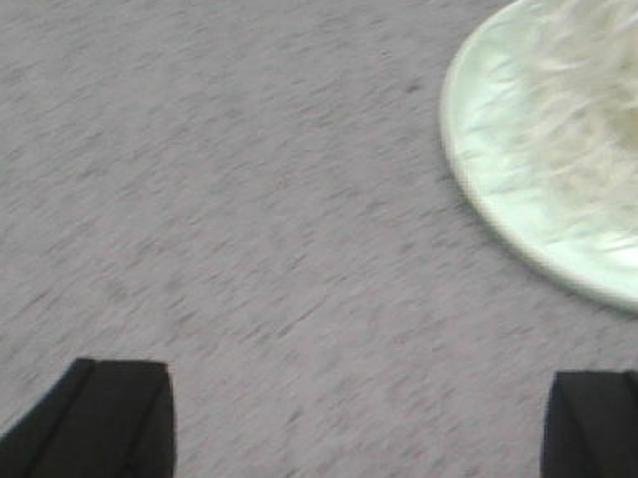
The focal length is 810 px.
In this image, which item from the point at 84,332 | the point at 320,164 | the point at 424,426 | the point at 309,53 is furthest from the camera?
the point at 309,53

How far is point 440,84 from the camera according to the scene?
1.212 ft

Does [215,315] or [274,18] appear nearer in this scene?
[215,315]

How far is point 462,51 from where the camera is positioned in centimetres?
35.0

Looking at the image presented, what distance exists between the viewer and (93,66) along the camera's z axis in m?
0.389

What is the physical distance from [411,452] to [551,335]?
0.068 m

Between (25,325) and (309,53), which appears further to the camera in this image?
(309,53)

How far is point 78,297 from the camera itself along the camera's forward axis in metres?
0.312

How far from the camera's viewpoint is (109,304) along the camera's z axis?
30.9 centimetres

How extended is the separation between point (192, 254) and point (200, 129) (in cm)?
6.8

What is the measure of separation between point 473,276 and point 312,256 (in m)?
0.063

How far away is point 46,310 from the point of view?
30.9 centimetres

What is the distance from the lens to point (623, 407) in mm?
99

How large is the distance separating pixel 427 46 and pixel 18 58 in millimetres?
194

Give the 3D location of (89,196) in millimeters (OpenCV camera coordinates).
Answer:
(-94, -17, 341)

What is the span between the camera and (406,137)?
351mm

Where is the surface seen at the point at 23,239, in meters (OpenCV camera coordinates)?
(-0.116, 0.000, 0.329)

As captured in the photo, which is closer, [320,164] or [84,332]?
[84,332]

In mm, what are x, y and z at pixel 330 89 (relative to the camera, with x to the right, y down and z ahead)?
(5, -69, 372)

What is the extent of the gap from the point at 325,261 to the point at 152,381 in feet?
0.693

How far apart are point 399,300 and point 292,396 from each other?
5.4 centimetres

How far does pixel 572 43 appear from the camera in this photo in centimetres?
28.2

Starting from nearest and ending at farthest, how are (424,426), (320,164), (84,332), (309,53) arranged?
(424,426), (84,332), (320,164), (309,53)
